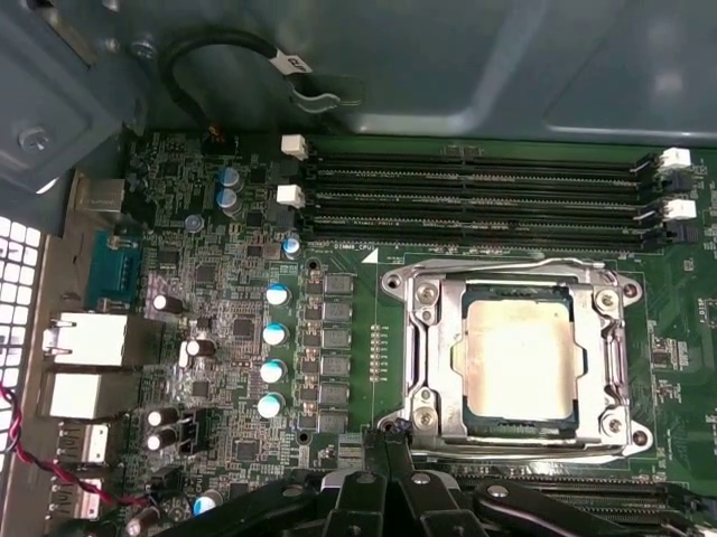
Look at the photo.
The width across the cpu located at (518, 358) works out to 1.8 inches.
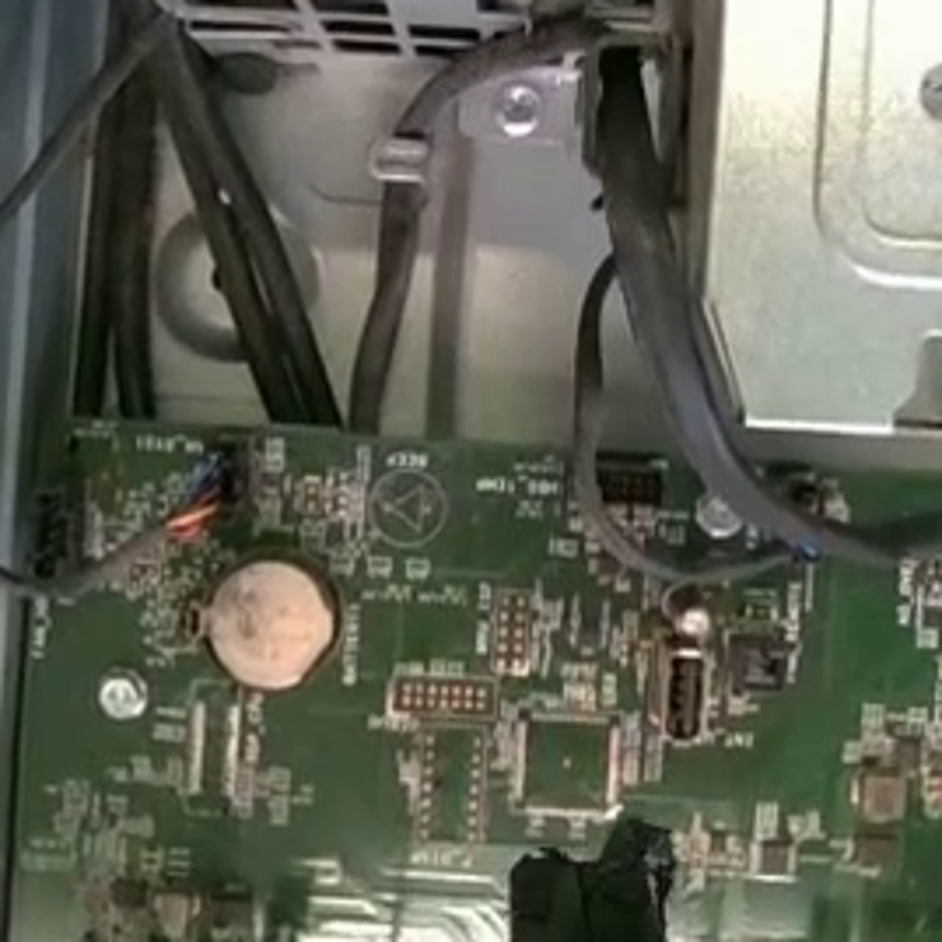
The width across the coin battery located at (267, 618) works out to 0.8 inches.
